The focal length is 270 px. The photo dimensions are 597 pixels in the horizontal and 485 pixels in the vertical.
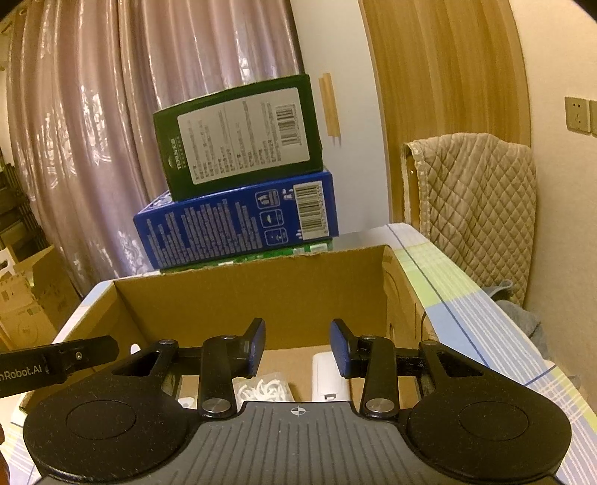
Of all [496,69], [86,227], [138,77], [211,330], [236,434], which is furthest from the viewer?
[86,227]

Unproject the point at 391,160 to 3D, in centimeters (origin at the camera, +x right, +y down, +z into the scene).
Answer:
(19.8, -20.8, 54.5)

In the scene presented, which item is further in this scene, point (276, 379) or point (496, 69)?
point (496, 69)

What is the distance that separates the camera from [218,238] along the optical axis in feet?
1.205

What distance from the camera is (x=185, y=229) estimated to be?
358 millimetres

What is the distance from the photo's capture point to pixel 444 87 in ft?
1.557

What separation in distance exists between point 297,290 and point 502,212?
1.930 feet

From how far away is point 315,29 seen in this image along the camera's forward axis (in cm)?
74.0

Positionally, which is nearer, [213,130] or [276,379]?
[276,379]

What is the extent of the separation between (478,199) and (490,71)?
13.90 inches

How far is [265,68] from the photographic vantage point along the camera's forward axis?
3.613 ft

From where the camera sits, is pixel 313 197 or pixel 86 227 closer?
pixel 313 197

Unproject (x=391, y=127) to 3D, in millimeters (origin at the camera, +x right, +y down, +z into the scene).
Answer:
(194, -272, 512)

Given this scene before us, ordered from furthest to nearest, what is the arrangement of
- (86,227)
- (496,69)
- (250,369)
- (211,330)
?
(86,227), (496,69), (211,330), (250,369)

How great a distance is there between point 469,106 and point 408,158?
232mm

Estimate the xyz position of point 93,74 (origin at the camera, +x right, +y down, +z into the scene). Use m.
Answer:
(-1.088, -0.978, 0.935)

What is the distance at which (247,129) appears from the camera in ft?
1.006

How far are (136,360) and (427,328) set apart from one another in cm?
16.1

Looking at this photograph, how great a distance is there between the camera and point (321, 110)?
3.093 ft

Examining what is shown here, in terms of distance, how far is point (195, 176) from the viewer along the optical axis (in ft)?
1.079

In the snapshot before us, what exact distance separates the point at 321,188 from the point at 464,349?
0.267 metres

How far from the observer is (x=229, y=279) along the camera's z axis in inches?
11.44

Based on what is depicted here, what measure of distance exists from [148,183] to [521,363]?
146.8cm
